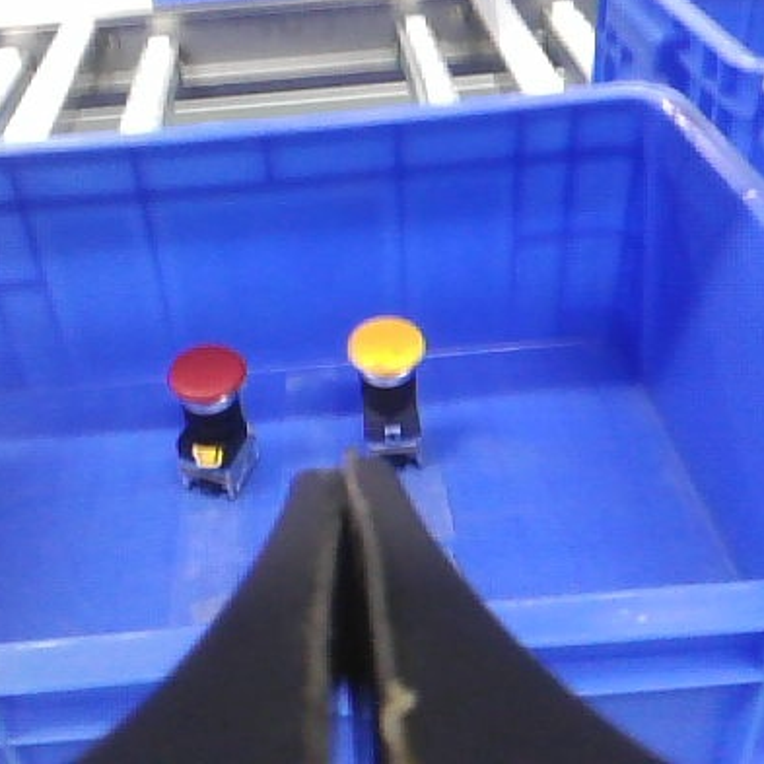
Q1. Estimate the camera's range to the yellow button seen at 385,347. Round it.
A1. 18 in

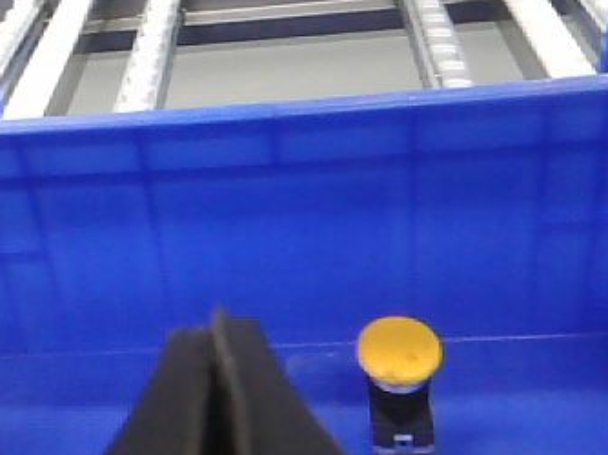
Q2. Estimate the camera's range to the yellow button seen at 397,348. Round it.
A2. 16 in

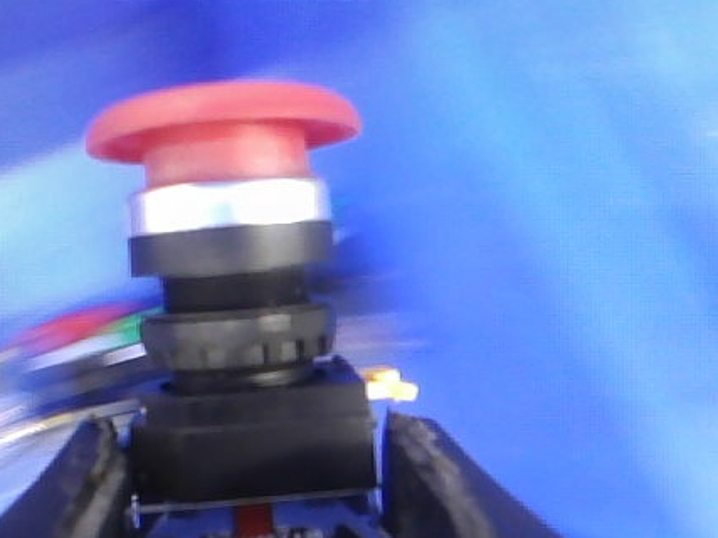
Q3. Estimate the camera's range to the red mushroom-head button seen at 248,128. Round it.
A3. 4 in

